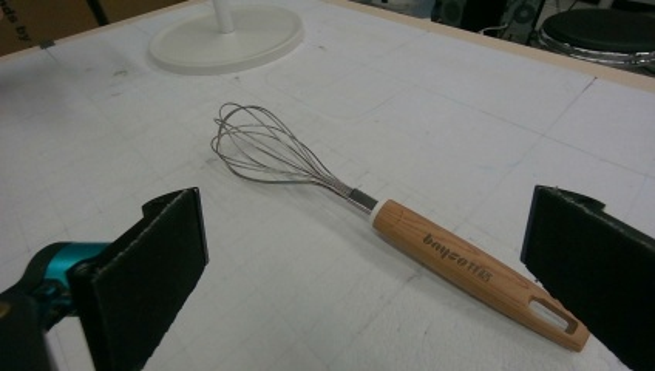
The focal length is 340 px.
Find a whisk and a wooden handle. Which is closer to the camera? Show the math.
Whisk: pixel (264, 155), depth ~ 28.4 cm
Wooden handle: pixel (442, 251), depth ~ 18.4 cm
Compare the depths: 18.4 < 28.4
Closer: wooden handle
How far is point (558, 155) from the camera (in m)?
0.26
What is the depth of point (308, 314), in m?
0.18
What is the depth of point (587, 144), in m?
0.27
